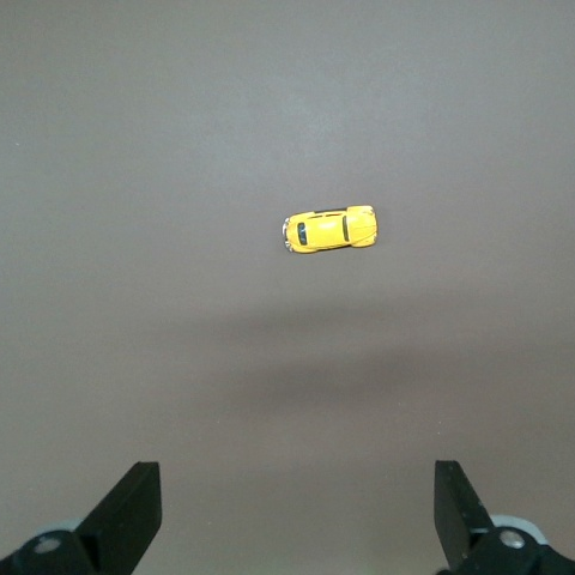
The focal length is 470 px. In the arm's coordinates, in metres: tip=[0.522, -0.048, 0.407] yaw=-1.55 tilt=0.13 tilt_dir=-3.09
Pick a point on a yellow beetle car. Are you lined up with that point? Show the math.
Yellow beetle car: at (309, 232)
Spot straight below the gripper: (318, 268)
Offset right in the picture ≈ -0.008 m
Offset up in the picture ≈ 0.047 m
Picture right, in the arm's axes = (cos(yaw), sin(yaw)) = (cos(-1.55), sin(-1.55)) = (0.021, -1.000)
Picture up, in the arm's axes = (-sin(yaw), cos(yaw)) = (1.000, 0.021)
Move = offset right × picture right + offset up × picture up = -0.008 × (0.021, -1.000) + 0.047 × (1.000, 0.021) = (0.047, 0.009) m
Target = tip + move = (0.522, -0.048) + (0.047, 0.009) = (0.569, -0.039) m
Length of the move = √(0.047² + 0.009²) = 0.048 m
Lined up (within 0.02 m)? 0.048 ≥ 0.02, so no
